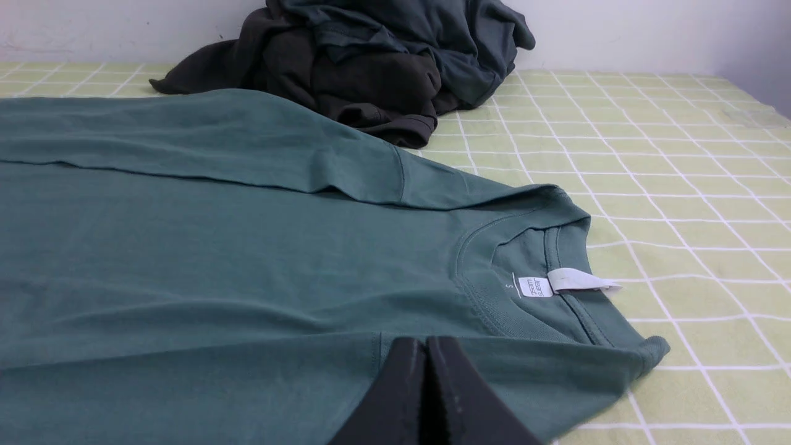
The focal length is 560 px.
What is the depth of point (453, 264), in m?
0.384
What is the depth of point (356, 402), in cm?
28.9
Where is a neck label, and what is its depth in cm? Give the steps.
Location: (584, 282)
Endpoints: (548, 279), (611, 280)
Size in the image = √((611 − 548)² + (280 − 279)²) = 63 px
Physical size ≈ 4.3 cm
Depth = focal length × physical size / size in the image = 560 × 4.3 / 63 = 38.2 cm
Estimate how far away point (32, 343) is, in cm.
30.6
